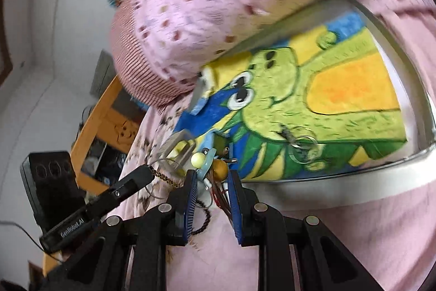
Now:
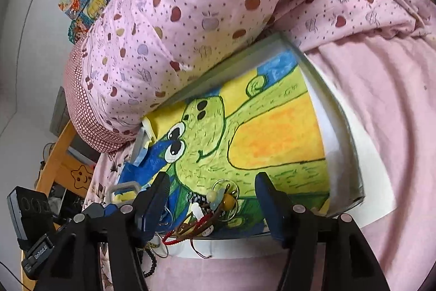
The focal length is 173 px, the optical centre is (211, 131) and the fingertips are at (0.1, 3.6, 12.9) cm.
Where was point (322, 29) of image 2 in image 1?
out of view
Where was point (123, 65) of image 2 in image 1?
[188, 9]
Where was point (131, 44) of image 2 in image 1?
out of view
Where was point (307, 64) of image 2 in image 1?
[377, 25]
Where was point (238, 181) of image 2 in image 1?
[317, 125]
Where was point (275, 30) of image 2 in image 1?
out of view
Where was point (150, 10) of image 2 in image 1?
out of view
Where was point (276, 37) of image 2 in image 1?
out of view
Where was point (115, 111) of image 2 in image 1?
[175, 57]
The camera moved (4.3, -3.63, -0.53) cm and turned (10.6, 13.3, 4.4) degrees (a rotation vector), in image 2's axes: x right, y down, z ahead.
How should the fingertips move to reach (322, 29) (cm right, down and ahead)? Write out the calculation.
Match in image 1: out of view, so can't triangulate
Depth ≈ 17.2 cm
Right of the camera ≈ 15.5 cm
Down from the camera ≈ -14.2 cm
From the fingertips = (right, down, depth) - fingertips = (15.5, -14.2, 17.2) - (0.1, 3.6, 12.9) = (15.4, -17.8, 4.3) cm
Between the fingers? no
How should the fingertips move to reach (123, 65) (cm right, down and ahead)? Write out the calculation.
Match in image 1: (188, 9)
Lens distortion: too large to triangulate
Depth ≈ 23.9 cm
Right of the camera ≈ -14.4 cm
Down from the camera ≈ -10.7 cm
From the fingertips = (right, down, depth) - fingertips = (-14.4, -10.7, 23.9) - (0.1, 3.6, 12.9) = (-14.5, -14.3, 11.0) cm
Between the fingers? no
